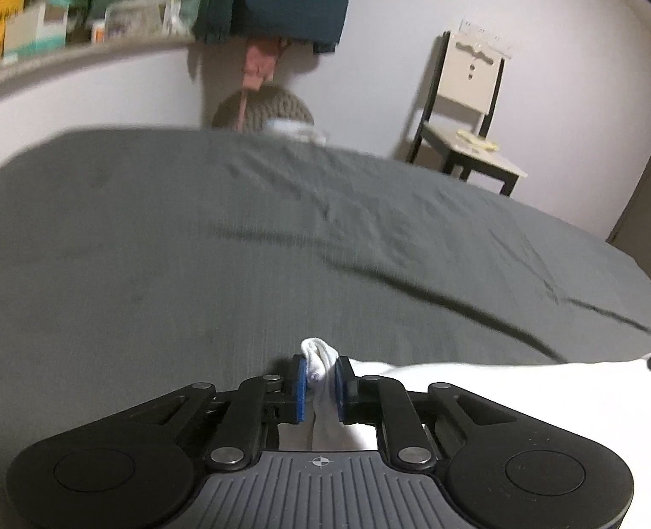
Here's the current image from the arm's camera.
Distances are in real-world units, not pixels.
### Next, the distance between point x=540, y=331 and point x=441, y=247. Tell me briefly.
Between point x=540, y=331 and point x=441, y=247, the distance is 0.12 m.

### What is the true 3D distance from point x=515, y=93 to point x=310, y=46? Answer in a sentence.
The vector from point x=515, y=93 to point x=310, y=46 has a length of 1.09 m.

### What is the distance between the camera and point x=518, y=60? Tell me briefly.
From the lens, point x=518, y=60 is about 1.21 m away.

